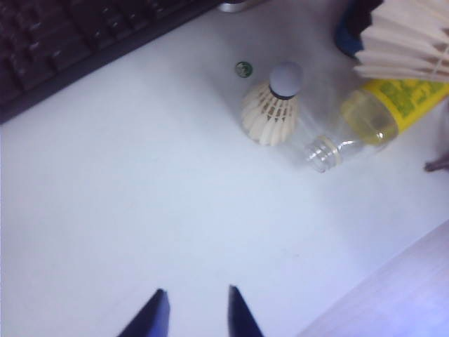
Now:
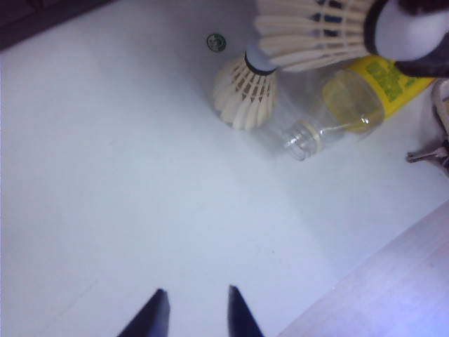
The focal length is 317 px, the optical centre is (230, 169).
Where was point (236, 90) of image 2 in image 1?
[262, 112]
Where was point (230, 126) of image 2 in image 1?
[257, 142]
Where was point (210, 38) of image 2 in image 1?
[238, 66]
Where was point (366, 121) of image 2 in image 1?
[381, 135]
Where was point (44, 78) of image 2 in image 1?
[100, 107]
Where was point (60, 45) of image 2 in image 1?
[113, 79]
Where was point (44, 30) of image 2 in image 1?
[99, 67]
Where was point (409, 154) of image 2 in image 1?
[427, 163]
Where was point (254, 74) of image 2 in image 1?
[277, 99]
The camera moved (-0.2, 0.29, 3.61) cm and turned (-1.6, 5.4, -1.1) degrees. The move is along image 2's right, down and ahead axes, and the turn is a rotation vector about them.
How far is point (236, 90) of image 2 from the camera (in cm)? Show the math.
In image 1: (262, 112)
Lens distortion: small
Without the rotation = (262, 112) rotated by (1.6, -5.4, 1.1) degrees = (233, 103)
Shift in y = 103 - 90 = 13 px
Pixels from centre = 103 - 169 = -66 px
Depth = (focal length * move down - pixels from centre * move ahead) / shift = (317 * 0.29 - (-66) * 3.61) / 13 = (91.93 - (-238.26)) / 13 = 330.19 / 13 = 25.4 cm
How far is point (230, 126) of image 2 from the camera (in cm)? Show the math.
In image 1: (257, 142)
Lens distortion: small
Without the rotation = (257, 142) rotated by (1.6, -5.4, 1.1) degrees = (228, 133)
Shift in y = 133 - 126 = 7 px, too small to triangulate
Depth: about 28.6 cm
